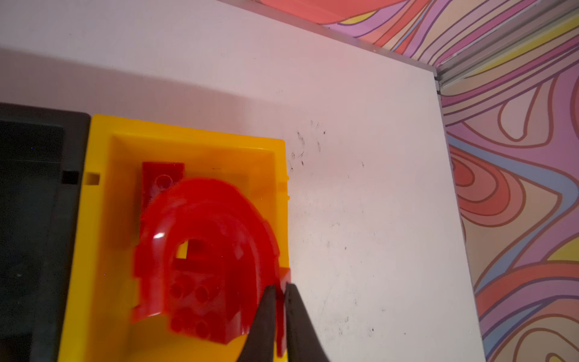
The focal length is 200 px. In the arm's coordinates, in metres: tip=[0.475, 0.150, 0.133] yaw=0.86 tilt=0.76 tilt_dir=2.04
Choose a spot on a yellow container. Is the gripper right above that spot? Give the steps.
Yellow container: at (242, 160)
Spot straight below the gripper: (235, 259)
Offset right in the image ≈ -0.007 m, after correcting for the viewing angle (in raw pixels, the point is right of the landing spot)
Offset up in the image ≈ 0.079 m
Image right, in the arm's axes = (cos(yaw), sin(yaw)) = (cos(0.86), sin(0.86)) = (0.652, 0.758)
Image up, in the arm's axes = (-sin(yaw), cos(yaw)) = (-0.758, 0.652)
Move = offset right × image right + offset up × image up = -0.007 × (0.652, 0.758) + 0.079 × (-0.758, 0.652) = (-0.064, 0.046) m
Target = tip + move = (0.475, 0.150) + (-0.064, 0.046) = (0.411, 0.196) m
Length of the move = √((-0.064)² + 0.046²) = 0.079 m
Lined up (within 0.02 m)? 0.079 ≥ 0.02, so no
